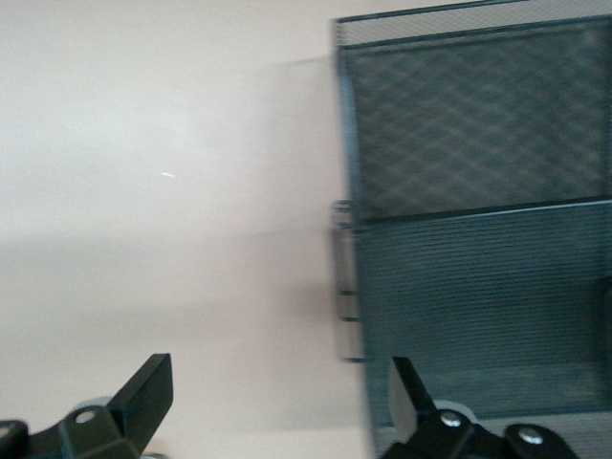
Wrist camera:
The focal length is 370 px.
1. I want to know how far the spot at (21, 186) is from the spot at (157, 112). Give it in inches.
6.1 in
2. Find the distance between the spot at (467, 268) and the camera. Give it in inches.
13.9 in
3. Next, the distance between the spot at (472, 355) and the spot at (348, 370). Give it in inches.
4.9 in
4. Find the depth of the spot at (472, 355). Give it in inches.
14.4 in
